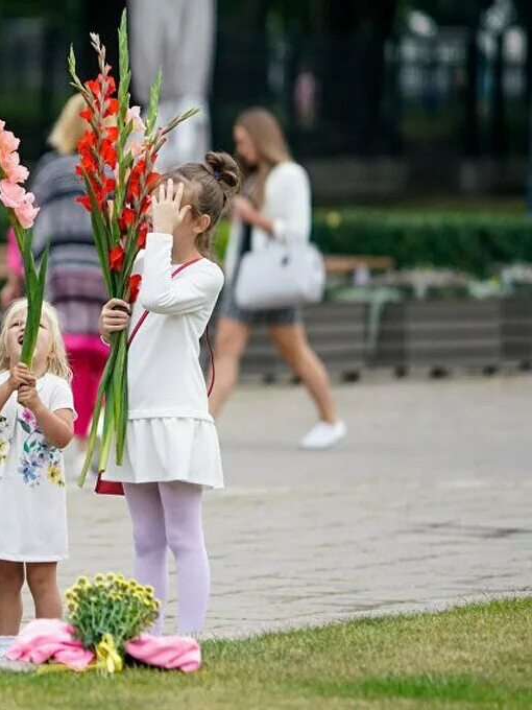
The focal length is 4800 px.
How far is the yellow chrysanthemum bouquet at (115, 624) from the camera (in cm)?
1200.8
